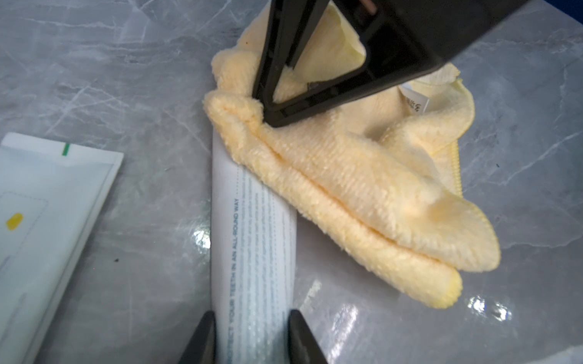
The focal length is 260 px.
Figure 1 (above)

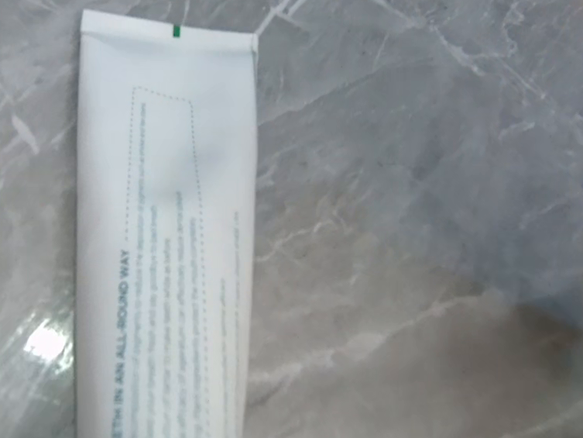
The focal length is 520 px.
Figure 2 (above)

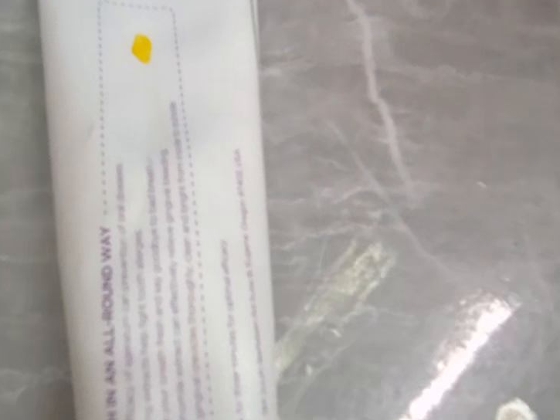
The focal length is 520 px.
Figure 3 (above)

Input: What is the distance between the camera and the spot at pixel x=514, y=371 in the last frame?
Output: Its depth is about 4.6 inches.
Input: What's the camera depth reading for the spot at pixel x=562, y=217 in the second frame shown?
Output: 6.9 inches or so.
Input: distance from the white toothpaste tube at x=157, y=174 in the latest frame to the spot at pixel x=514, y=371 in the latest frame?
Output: 3.3 inches or so.
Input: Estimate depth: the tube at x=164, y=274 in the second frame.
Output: About 4.3 inches.
